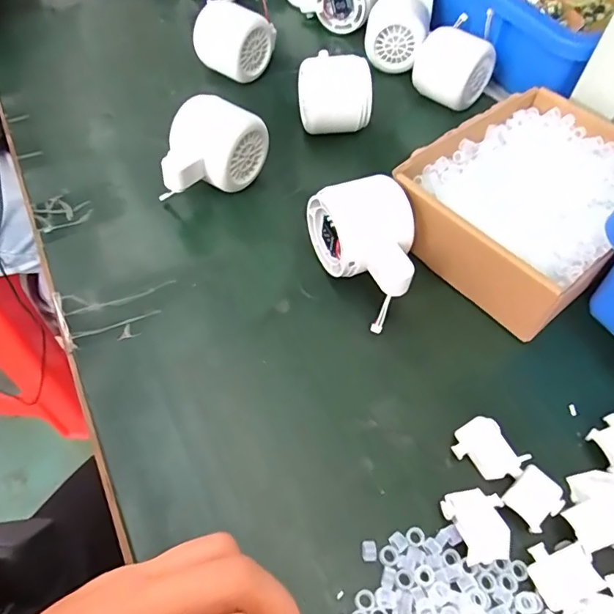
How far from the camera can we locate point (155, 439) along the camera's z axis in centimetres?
27.2

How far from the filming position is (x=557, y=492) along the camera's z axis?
0.257 meters

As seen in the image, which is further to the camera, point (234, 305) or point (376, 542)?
point (234, 305)

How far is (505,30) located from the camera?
1.469 ft

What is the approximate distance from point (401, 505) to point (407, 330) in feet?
0.366

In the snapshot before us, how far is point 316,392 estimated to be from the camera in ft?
0.958

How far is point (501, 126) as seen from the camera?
0.377 metres

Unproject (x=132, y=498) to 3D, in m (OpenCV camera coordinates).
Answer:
(-0.088, 0.097, 0.252)

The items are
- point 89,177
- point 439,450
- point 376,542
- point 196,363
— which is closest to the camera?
point 376,542

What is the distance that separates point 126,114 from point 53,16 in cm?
20.3

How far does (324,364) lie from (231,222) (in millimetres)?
140

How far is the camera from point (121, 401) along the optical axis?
283 mm

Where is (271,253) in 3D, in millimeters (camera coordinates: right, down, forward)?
(-25, -38, 354)

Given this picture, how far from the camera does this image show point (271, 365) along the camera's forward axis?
0.301 m

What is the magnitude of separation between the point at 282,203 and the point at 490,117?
16.7 cm

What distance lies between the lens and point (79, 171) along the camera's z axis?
1.287 feet

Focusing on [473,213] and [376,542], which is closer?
[376,542]

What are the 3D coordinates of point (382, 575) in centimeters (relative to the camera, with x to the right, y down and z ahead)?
(3.5, 12.6, 23.5)

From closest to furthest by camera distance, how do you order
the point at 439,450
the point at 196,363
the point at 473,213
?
the point at 439,450 → the point at 196,363 → the point at 473,213

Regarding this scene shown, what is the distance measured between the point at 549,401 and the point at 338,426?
0.416 feet

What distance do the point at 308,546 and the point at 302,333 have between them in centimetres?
12.4

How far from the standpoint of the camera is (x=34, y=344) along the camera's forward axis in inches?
33.18

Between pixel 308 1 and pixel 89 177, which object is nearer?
pixel 89 177
